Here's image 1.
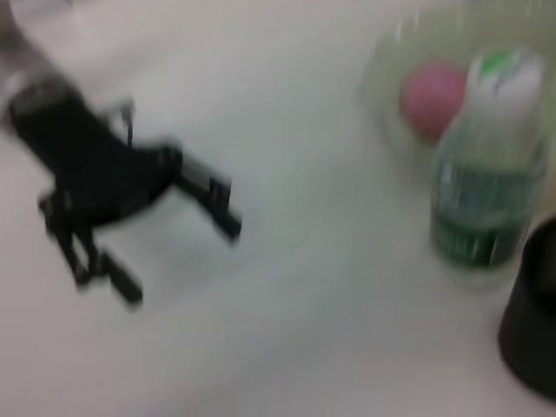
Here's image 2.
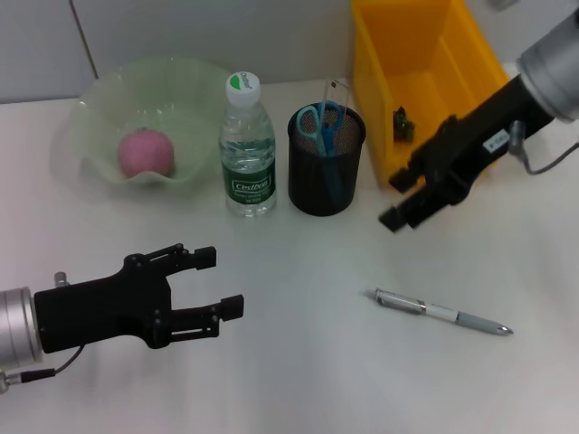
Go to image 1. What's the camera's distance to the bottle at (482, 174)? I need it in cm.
~27.1 cm
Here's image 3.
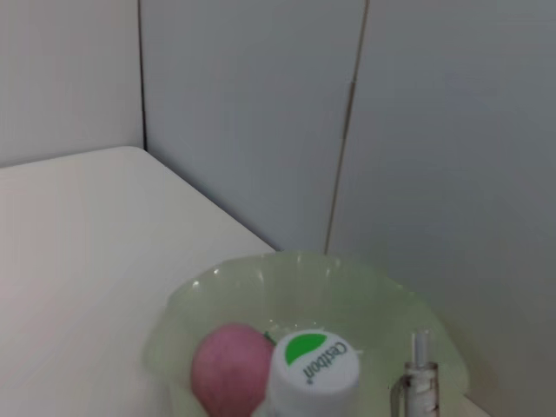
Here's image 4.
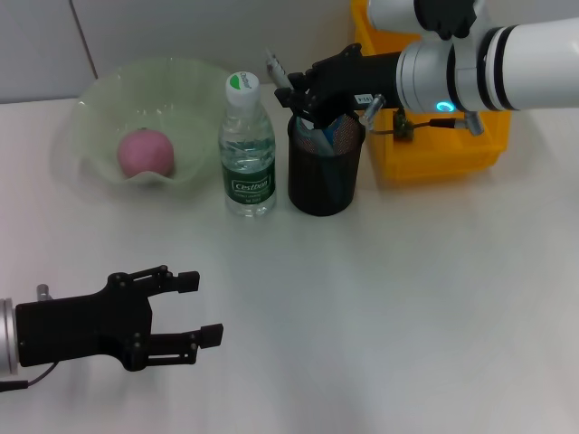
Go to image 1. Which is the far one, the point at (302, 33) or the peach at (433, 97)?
the point at (302, 33)
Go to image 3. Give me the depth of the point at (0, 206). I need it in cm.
~58.3 cm
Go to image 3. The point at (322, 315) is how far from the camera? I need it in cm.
~44.8 cm
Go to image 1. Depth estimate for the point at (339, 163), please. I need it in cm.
~43.8 cm
